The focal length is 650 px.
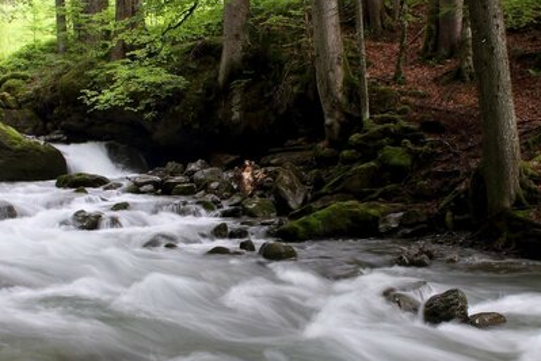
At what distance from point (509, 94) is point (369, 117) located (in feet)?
15.4

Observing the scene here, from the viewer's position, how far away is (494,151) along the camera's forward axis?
8551 millimetres

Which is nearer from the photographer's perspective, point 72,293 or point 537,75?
point 72,293

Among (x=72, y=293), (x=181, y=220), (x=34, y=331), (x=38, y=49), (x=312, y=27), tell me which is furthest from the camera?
(x=38, y=49)

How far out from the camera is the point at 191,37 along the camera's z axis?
17.0m

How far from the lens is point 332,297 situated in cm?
788

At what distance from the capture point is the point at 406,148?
11.7 metres

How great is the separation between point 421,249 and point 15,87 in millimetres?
15058

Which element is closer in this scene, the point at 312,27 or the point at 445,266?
the point at 445,266

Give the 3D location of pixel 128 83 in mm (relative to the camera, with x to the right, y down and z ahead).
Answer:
(-3355, -2283, 15302)

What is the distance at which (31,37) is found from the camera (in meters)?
31.5

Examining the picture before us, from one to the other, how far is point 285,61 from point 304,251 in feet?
21.5

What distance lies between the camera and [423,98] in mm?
13711

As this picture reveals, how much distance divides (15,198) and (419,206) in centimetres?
763

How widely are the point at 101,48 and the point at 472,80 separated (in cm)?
1038

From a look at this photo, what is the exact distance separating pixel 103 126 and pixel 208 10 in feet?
13.8

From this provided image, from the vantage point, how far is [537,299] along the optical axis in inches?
290

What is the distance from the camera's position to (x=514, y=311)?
7.12 metres

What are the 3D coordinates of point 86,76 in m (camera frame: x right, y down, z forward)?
(-5.03, -2.83, 17.72)

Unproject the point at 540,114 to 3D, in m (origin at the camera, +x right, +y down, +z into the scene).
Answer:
(4.98, -1.21, 12.05)

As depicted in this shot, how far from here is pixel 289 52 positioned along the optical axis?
601 inches

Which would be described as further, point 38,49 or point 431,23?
point 38,49

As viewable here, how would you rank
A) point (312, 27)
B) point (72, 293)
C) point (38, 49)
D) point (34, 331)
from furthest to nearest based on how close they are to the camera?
point (38, 49)
point (312, 27)
point (72, 293)
point (34, 331)
